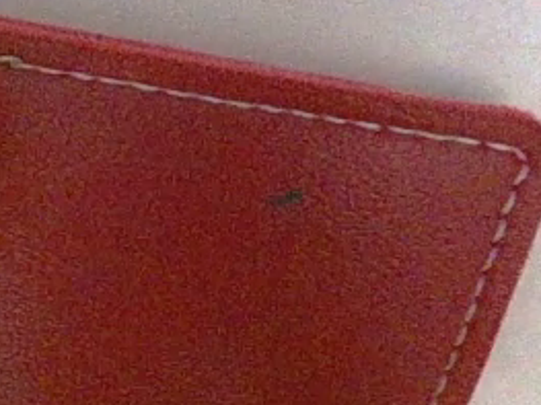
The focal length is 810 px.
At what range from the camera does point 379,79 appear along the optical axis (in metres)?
0.09

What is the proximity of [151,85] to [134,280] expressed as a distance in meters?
0.02

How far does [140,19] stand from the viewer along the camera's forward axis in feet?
0.27

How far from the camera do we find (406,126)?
80 millimetres

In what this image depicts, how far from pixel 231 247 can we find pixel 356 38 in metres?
0.02

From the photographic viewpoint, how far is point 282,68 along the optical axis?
0.278 feet

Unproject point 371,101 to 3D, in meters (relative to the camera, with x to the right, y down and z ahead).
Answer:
(0.009, -0.009, 0.079)

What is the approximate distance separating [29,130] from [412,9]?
1.53 inches

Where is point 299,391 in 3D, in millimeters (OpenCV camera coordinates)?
(3, 21, 88)

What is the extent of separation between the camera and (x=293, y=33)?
8.4 centimetres

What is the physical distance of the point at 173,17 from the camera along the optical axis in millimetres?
83

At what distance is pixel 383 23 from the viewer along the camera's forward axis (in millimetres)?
83

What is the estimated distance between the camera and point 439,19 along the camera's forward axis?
3.28 inches

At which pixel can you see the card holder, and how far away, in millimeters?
(159, 247), 82 millimeters
